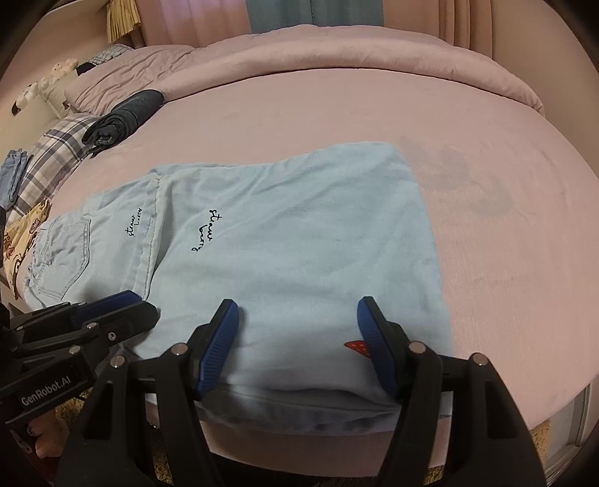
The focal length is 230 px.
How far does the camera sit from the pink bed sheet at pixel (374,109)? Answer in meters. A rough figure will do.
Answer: 0.26 m
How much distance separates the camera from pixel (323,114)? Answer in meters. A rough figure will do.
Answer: 0.27 m
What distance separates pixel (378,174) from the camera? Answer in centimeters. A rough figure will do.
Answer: 14 cm
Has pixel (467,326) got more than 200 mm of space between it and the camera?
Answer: No
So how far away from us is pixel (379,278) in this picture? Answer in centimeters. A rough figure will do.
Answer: 11 cm
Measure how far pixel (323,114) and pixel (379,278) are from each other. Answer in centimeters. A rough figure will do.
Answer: 24 cm
